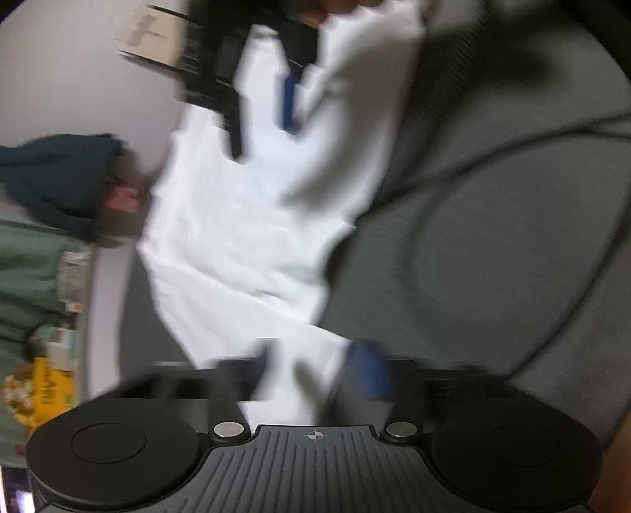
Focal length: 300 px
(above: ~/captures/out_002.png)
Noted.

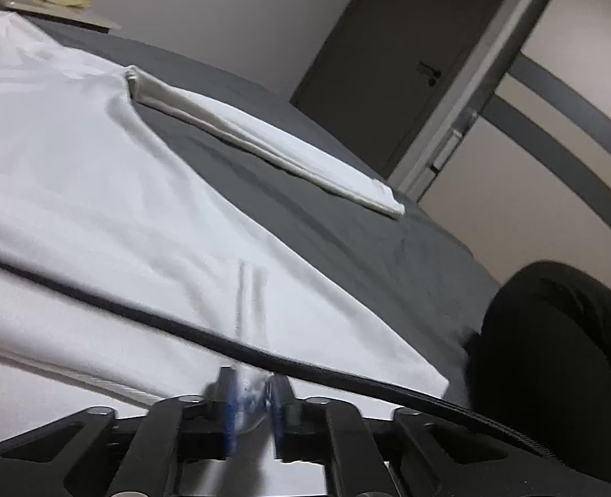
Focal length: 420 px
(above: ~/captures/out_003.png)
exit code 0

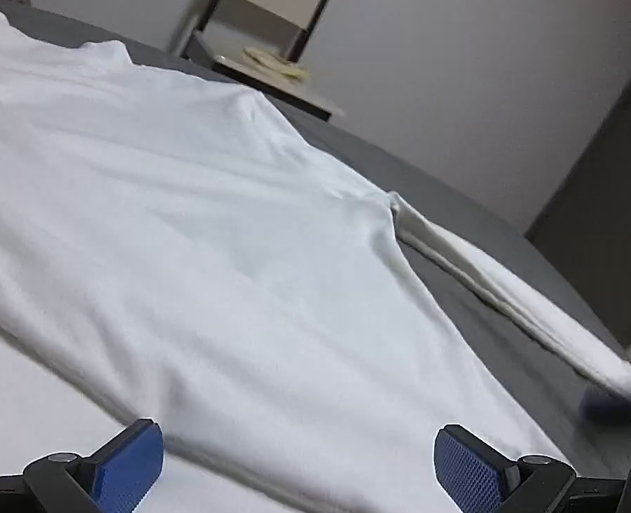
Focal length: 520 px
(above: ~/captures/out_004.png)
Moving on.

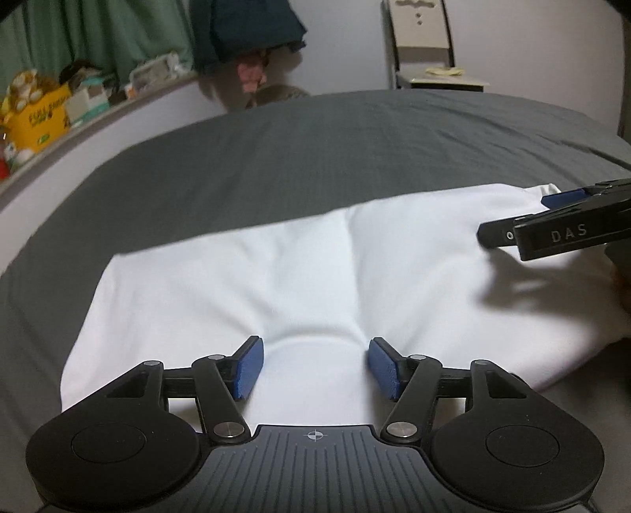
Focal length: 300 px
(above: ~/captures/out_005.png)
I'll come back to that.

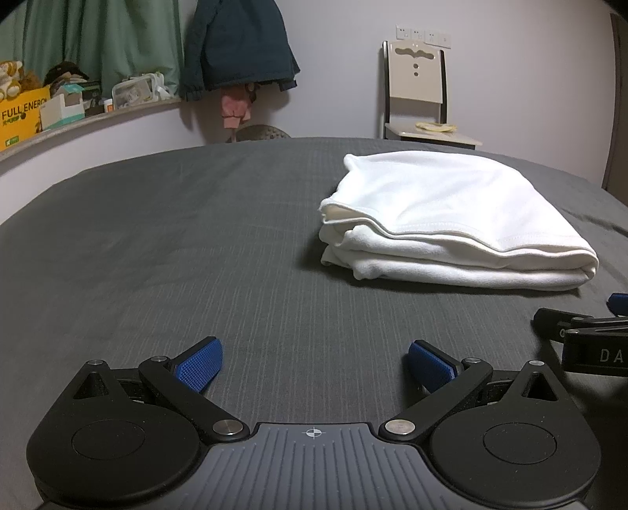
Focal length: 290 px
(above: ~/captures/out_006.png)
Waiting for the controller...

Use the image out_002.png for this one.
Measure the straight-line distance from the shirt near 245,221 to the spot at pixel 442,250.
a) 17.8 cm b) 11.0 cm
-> a)
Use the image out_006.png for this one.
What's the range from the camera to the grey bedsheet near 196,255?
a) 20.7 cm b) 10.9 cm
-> a)
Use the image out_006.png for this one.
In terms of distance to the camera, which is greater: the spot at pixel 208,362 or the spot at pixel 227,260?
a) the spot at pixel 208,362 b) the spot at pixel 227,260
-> b)
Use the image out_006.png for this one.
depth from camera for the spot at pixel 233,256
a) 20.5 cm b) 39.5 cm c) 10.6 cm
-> a)
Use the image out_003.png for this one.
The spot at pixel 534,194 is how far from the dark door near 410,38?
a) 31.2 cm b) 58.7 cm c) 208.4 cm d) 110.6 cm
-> d)
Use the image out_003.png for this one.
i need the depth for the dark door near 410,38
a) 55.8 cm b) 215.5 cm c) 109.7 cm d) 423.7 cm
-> b)
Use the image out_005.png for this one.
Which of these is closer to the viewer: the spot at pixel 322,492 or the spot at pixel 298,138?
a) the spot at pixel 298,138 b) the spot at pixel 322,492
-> b)
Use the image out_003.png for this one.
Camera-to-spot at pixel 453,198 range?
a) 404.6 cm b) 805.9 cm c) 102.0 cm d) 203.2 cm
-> d)
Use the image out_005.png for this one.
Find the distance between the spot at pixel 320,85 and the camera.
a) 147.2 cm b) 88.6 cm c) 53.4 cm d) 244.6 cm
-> a)
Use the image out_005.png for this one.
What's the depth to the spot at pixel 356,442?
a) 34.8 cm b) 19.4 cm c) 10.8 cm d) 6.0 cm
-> d)
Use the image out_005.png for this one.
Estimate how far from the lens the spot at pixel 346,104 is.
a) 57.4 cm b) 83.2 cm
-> a)
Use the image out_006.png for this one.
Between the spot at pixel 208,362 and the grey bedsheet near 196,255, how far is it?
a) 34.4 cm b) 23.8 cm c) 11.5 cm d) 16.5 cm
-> c)
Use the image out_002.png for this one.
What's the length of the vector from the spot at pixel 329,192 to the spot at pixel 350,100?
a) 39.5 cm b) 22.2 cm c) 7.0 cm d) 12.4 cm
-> c)
